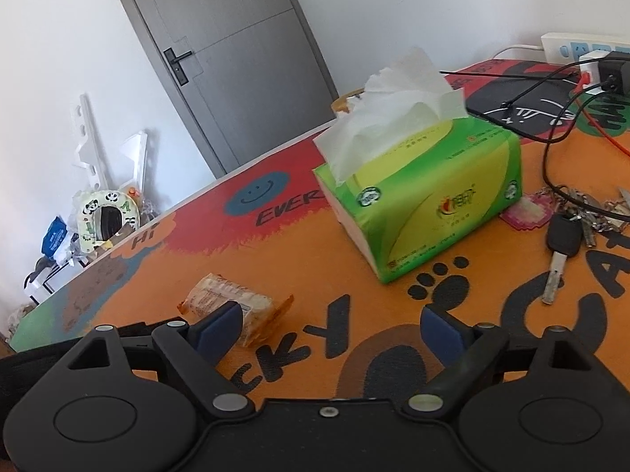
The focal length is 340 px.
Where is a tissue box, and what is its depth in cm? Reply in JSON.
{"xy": [444, 181], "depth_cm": 19.2}
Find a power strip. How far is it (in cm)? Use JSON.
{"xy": [563, 49], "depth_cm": 35.5}
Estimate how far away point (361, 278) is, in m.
0.24
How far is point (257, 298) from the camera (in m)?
0.22
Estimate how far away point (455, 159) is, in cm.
19.4
